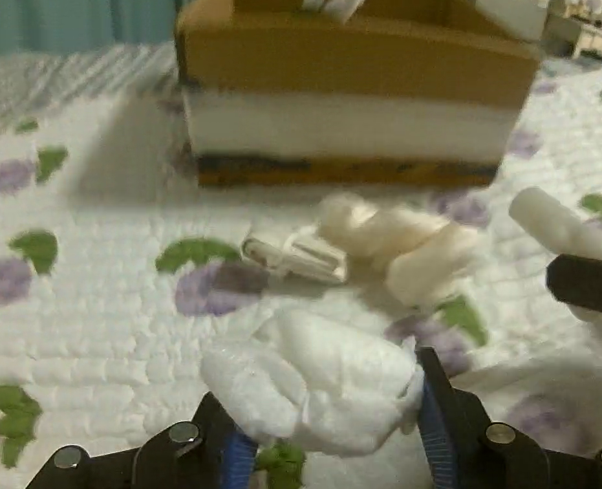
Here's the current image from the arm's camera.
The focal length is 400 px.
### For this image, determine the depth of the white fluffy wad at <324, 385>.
0.092 meters

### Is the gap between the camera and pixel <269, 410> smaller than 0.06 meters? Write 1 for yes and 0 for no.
0

